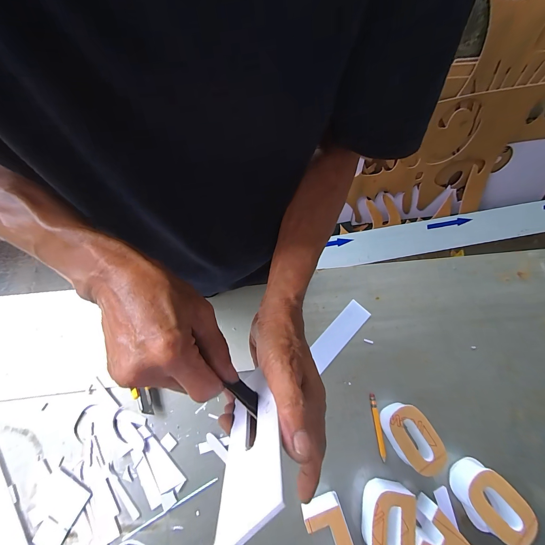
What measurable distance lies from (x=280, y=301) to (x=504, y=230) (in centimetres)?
153.4

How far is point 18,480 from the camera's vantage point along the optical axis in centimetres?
39.3

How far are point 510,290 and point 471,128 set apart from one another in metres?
0.842

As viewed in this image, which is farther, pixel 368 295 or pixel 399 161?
pixel 399 161

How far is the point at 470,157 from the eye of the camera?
1147 mm

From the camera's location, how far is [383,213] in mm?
1279

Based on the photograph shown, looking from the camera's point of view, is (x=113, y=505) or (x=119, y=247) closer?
(x=119, y=247)

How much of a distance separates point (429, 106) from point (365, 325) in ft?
1.060

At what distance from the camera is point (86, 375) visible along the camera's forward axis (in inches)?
16.95

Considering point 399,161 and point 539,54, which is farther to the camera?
point 399,161

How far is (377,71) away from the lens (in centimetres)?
25.8

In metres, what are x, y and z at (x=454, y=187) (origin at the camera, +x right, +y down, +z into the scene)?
(0.816, -0.383, 1.258)

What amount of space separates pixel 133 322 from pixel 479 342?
0.513 meters

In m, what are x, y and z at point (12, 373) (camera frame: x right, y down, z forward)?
(-0.415, 0.162, 0.447)

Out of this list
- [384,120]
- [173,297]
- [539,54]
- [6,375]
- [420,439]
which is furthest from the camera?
[539,54]

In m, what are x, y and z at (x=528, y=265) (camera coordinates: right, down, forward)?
(0.462, -0.013, 0.505)

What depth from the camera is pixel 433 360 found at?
17.71 inches

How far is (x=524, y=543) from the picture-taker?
0.336m

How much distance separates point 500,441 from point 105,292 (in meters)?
0.554

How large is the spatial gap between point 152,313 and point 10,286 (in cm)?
156.3

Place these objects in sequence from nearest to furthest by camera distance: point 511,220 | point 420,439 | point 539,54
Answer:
1. point 420,439
2. point 539,54
3. point 511,220

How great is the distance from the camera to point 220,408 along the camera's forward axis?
42.5cm

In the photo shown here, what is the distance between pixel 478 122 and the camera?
101.3cm
